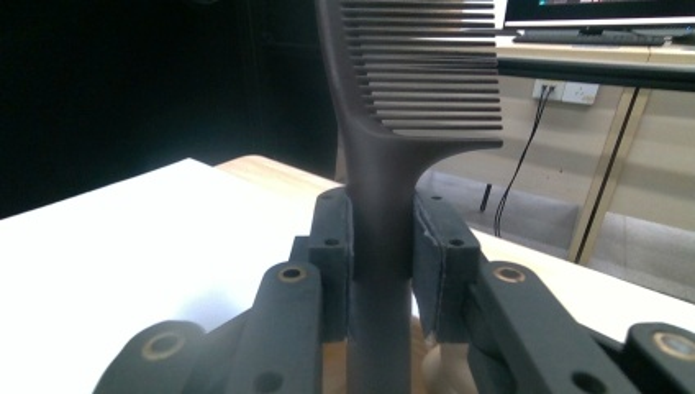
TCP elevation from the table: 11.9 centimeters
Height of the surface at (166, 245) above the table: 0.0 centimeters
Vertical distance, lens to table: 17.8 centimeters
